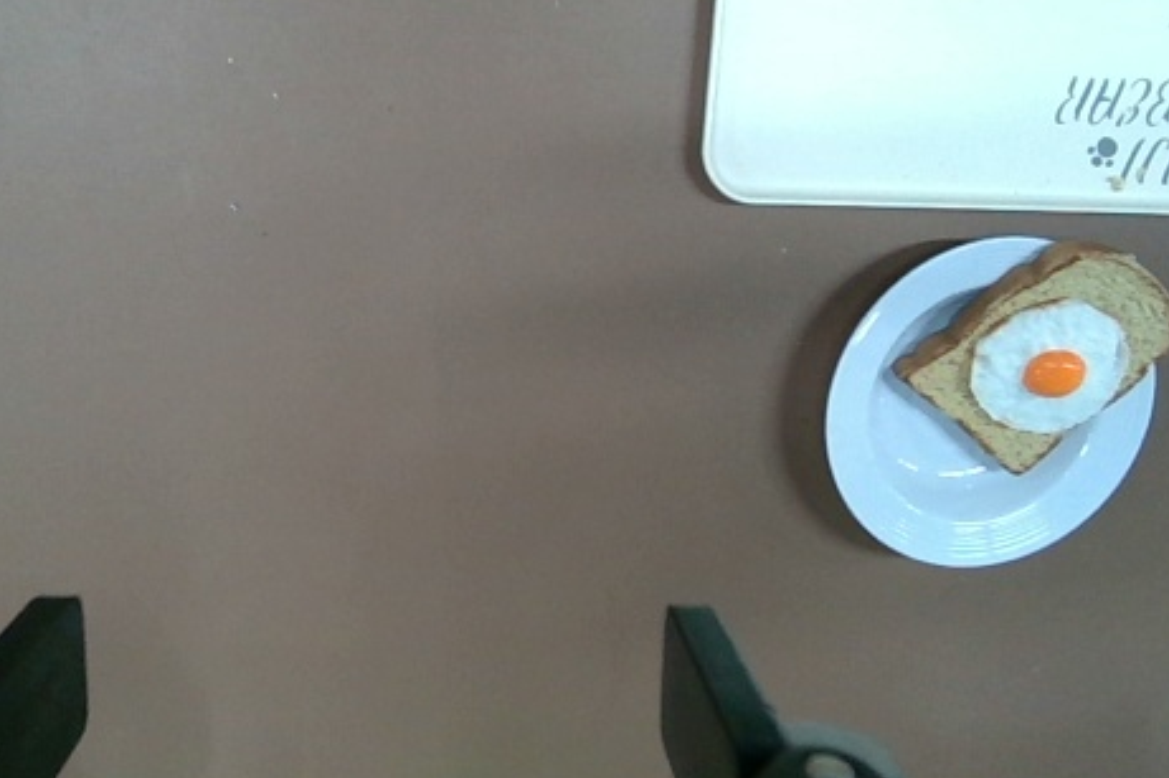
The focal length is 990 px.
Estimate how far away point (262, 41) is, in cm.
56.8
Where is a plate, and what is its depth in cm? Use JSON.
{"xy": [919, 485], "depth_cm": 64.3}
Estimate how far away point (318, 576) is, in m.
0.639
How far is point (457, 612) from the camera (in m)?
0.652
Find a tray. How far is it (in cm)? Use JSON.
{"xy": [980, 3], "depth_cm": 59.6}
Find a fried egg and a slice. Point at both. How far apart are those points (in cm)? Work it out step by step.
Fried egg: at (1048, 366), depth ≈ 59.5 cm
Slice: at (1071, 274), depth ≈ 58.2 cm
Offset across the image ≈ 5.6 cm
Depth offset = 59.5 − 58.2 = 1.3 cm
Total distance = √(offset across the image² + depth offset²) = √(5.6² + 1.3²) = 5.7 cm
